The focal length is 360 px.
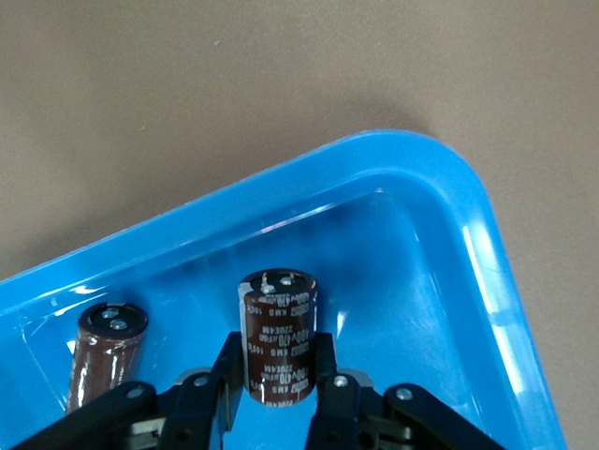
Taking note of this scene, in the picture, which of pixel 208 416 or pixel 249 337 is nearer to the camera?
pixel 208 416

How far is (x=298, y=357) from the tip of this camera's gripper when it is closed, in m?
0.032

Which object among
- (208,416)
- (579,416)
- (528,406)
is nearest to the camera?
(208,416)

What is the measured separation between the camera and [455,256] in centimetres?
13.0

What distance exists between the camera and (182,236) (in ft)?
0.441

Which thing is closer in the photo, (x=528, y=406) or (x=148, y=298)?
(x=528, y=406)

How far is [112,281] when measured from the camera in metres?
0.163

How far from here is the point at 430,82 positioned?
0.140 meters

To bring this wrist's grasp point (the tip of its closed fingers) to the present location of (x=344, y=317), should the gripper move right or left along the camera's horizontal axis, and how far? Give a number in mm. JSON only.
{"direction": "right", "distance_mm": 30}

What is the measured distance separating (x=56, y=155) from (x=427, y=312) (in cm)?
18.9

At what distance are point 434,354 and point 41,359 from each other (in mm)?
209

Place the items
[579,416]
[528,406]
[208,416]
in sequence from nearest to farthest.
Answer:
[208,416] < [528,406] < [579,416]

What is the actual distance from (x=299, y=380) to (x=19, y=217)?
0.542 ft

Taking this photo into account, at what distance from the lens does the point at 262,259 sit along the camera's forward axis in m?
0.164

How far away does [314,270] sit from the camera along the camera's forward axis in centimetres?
16.2

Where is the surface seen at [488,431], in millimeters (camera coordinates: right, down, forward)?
(85, 92, 164)

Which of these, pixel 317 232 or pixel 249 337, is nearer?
pixel 249 337

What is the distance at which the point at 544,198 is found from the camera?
14.3 cm

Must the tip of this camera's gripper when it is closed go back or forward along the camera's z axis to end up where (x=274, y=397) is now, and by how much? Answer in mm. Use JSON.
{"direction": "back", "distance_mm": 26}

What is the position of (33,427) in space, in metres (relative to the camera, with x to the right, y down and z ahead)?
(-0.147, 0.108, 0.196)

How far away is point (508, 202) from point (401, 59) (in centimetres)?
7.1

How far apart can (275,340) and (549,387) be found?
0.419 feet

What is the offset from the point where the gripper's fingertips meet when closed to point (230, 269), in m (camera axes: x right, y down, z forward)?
(-0.023, -0.043, 0.004)

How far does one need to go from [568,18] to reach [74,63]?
20.0cm

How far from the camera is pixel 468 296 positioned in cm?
13.4

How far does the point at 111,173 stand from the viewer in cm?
17.1

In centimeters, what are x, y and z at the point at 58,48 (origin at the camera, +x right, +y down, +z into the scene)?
(-10.9, -8.1, 16.1)
